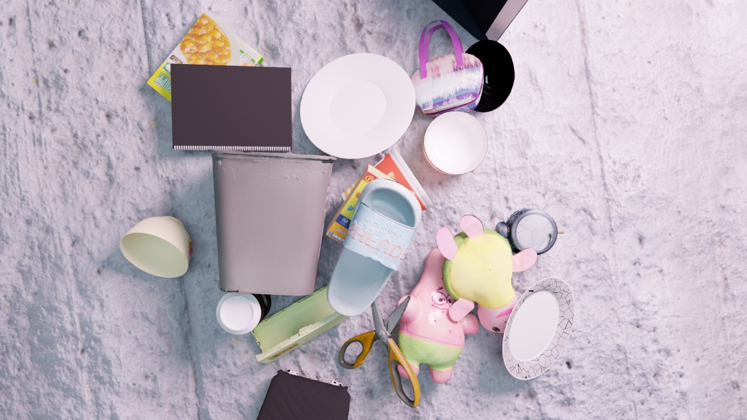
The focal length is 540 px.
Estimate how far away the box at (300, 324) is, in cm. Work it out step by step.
Edge pixels: (257, 360), (340, 314)
Physical size ~ 16.9 cm
Apparent size = sqrt((340 - 257)**2 + (360 - 314)**2) = 95 px
Depth = focal length * physical size / apparent size = 540 * 16.9 / 95 = 96.1 cm
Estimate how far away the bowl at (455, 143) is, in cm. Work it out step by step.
Edge pixels: (422, 143), (488, 143)
Physical size ~ 11.7 cm
Apparent size = 488 - 422 = 66 px
Depth = focal length * physical size / apparent size = 540 * 11.7 / 66 = 95.7 cm
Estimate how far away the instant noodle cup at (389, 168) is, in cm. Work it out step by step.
Edge pixels: (341, 194), (427, 194)
Physical size ~ 14.9 cm
Apparent size = 427 - 341 = 86 px
Depth = focal length * physical size / apparent size = 540 * 14.9 / 86 = 93.6 cm
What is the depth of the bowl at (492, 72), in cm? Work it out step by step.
Edge pixels: (483, 39), (494, 110)
Physical size ~ 12.7 cm
Apparent size = sqrt((494 - 483)**2 + (110 - 39)**2) = 72 px
Depth = focal length * physical size / apparent size = 540 * 12.7 / 72 = 95.2 cm
